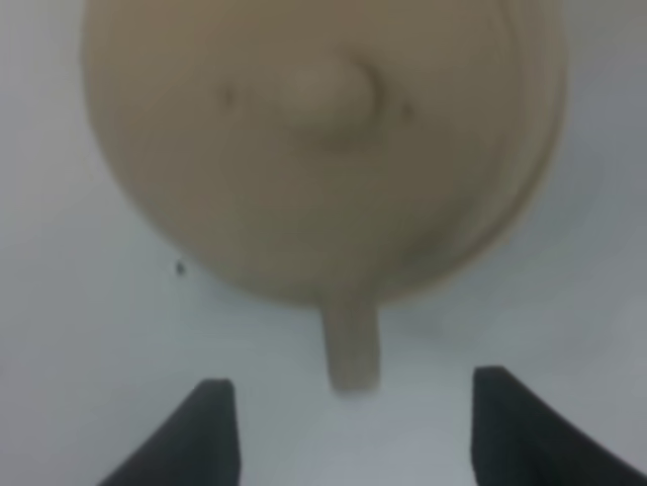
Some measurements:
Give me the depth of the loop handle at (351, 349). Roughly is fine.
Close to 17 centimetres.
Guess how far the surface at (100, 131) is from the lens. Roughly is fine.
16 centimetres from the camera.
Where along the depth axis is the lidded teapot at (324, 133), counting from the camera? Roughly is fine.
Close to 15 centimetres.
Tell me the distance from the camera to the surface at (201, 339). Roughly is fine.
Depth: 17 centimetres.
Quick one: depth of the surface at (176, 98)? Roughly is fine.
15 centimetres, roughly.
Estimate depth: the surface at (607, 286). Roughly is fine.
16 centimetres.
Q: distance between the surface at (107, 378) and the lidded teapot at (324, 133)? Roughly is fine.
Somewhere around 9 centimetres.
What's the z-distance of the surface at (107, 378) from the camera? Roughly is fine.
17 centimetres.
